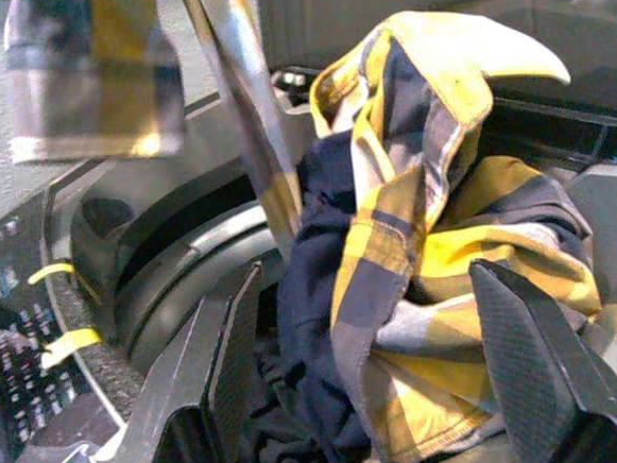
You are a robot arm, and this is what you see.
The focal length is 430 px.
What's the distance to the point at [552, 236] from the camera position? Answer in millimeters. ~219 millimeters
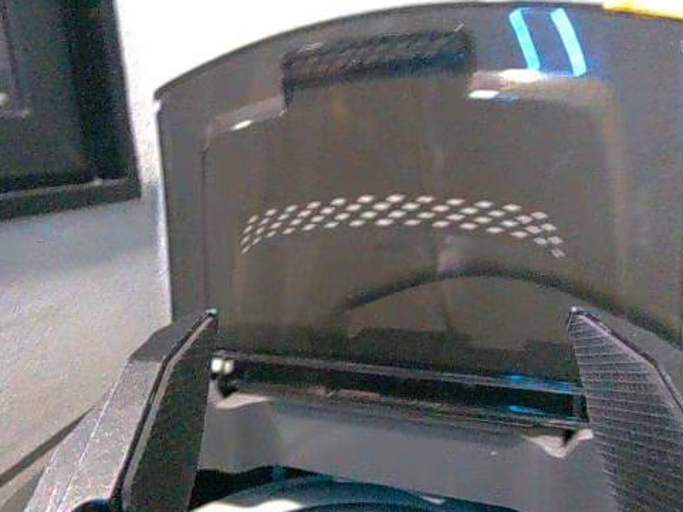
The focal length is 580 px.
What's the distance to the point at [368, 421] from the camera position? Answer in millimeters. ~464 millimeters
